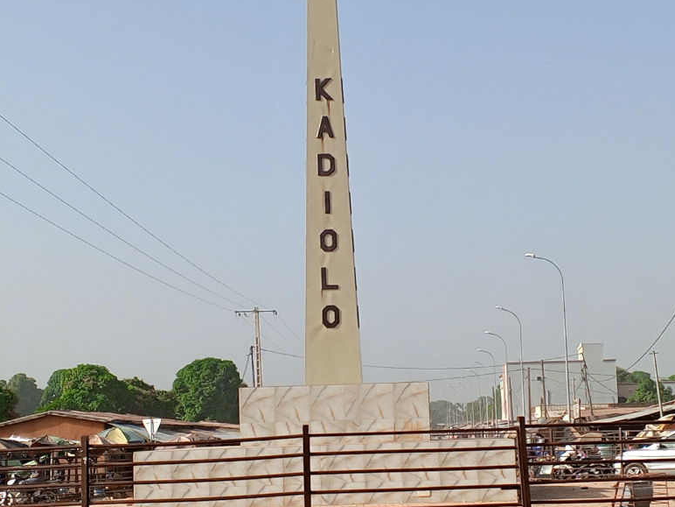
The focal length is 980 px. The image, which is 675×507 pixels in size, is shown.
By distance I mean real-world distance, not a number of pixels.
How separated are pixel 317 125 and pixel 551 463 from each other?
42.9ft

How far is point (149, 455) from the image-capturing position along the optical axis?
2082cm

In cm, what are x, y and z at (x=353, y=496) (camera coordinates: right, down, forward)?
(34, 512, 2063)

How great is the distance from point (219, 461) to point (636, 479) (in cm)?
1258

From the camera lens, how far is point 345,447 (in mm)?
19735

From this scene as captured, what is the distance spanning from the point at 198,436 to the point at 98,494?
11025mm

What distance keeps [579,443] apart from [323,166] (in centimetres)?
1265

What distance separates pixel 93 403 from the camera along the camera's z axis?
248 feet

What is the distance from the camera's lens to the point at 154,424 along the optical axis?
3526 centimetres

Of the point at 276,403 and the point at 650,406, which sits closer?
the point at 276,403

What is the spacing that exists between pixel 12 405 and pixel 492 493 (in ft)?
132

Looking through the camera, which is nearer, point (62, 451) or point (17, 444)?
point (62, 451)

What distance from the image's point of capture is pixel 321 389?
21.1m

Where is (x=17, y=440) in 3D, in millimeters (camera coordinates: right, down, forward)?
(-10576, 6177, 32401)

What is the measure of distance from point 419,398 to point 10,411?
126ft

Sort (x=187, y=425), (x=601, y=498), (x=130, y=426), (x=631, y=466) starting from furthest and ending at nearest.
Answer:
(x=187, y=425), (x=130, y=426), (x=631, y=466), (x=601, y=498)

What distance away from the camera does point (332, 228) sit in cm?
2096

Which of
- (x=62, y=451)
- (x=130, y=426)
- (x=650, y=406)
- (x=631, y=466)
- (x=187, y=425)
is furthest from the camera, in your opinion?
(x=650, y=406)

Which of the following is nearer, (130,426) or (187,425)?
(130,426)

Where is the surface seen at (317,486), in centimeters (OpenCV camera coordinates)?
(-42, 491, 2067)

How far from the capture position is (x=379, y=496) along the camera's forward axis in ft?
67.5

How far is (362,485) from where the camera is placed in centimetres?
2060

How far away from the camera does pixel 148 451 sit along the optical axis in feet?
72.7
